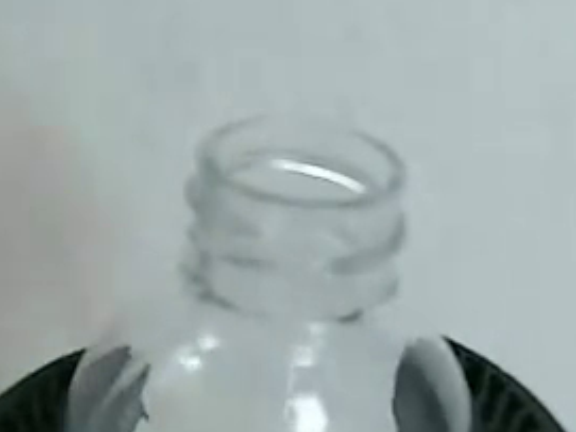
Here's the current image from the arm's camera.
Prompt: What distance separates pixel (202, 88) from the camera? No need to be exact. Reply in plain English.
Response: Somewhere near 0.22 metres.

Prompt: Quick one: depth of pixel (383, 69)? No need to be exact. Reply in plain English.
Response: It's about 0.23 metres away.

Prompt: For this image, determine the depth of pixel (528, 111). No need to be exact. Reply in plain English.
Response: Around 0.23 metres.

Prompt: How far away from the viewer does pixel (45, 296) sit? No need to be exact. Reply in plain English.
Response: Pixel (45, 296) sits about 0.22 metres away.

Prompt: What's the z-distance of pixel (315, 64) from the camera? No need to be exact. Reply in plain English.
Response: Estimated at 0.22 metres.

Prompt: Pixel (277, 22) closer than 0.1 metres to the lens?
Response: no

